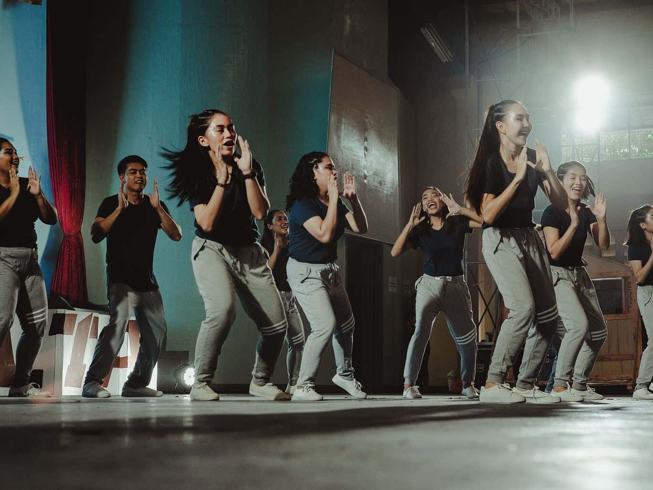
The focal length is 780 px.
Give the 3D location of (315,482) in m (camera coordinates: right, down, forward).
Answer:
(-0.02, 0.33, 1.07)

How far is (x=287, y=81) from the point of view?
944 cm

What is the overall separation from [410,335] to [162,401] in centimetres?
820

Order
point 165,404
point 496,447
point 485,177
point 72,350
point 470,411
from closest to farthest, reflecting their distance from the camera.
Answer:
point 496,447 < point 470,411 < point 165,404 < point 485,177 < point 72,350

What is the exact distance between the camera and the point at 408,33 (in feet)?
45.4

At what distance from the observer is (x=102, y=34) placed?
9357mm

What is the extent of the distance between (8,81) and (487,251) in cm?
625

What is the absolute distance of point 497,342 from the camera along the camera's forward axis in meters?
4.34

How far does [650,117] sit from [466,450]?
16.3 metres

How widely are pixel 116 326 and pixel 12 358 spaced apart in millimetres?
2246

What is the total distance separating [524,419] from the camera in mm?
2552

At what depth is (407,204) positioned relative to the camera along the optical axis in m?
13.7

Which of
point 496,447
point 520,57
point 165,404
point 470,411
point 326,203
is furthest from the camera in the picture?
point 520,57

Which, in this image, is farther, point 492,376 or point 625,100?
point 625,100

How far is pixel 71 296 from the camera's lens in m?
8.48

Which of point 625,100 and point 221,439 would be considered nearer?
point 221,439

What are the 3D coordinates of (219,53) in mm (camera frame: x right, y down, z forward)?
(-1242, -2215, 9002)

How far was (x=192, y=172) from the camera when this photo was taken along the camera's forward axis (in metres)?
4.43

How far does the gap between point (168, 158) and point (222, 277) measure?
785mm

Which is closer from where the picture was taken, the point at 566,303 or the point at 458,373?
the point at 566,303

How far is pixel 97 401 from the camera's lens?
4.18 m

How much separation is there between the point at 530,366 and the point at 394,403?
2.80ft

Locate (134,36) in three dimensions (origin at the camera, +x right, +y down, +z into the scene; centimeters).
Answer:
(-227, -246, 919)
